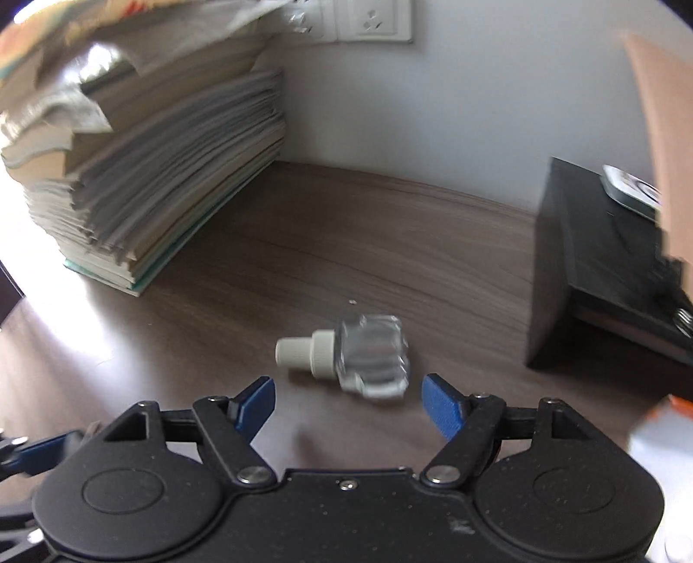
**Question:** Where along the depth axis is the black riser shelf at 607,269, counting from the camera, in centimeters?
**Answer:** 13.8cm

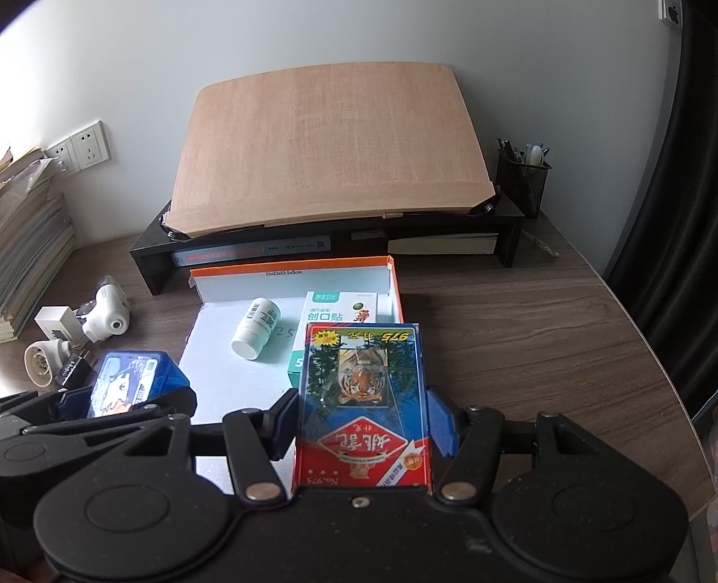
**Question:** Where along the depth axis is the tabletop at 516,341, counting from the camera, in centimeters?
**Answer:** 31.2cm

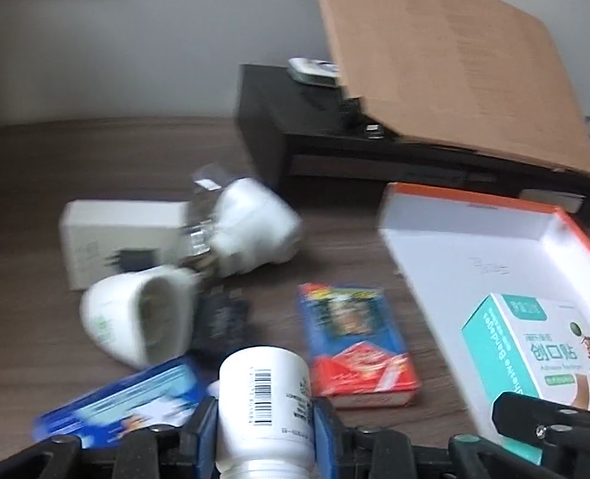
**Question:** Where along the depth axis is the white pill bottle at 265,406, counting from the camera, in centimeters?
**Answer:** 12.4cm

